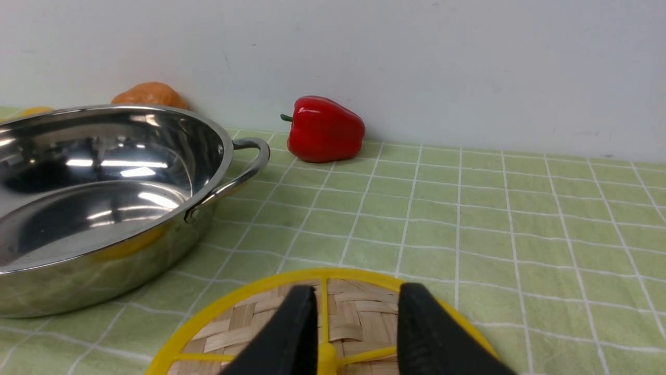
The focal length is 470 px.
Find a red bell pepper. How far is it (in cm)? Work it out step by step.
Pixel: (327, 133)
Endpoints: (289, 133), (363, 122)
Span in the image = √((363 − 289)² + (133 − 122)²) = 75 px
Physical span ≈ 8.3 cm
Distance from the camera = focal length × physical span ÷ span in the image = 470 × 8.3 ÷ 75 = 52.0 cm
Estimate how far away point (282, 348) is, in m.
0.084
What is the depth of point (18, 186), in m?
0.451
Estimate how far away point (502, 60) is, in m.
0.494
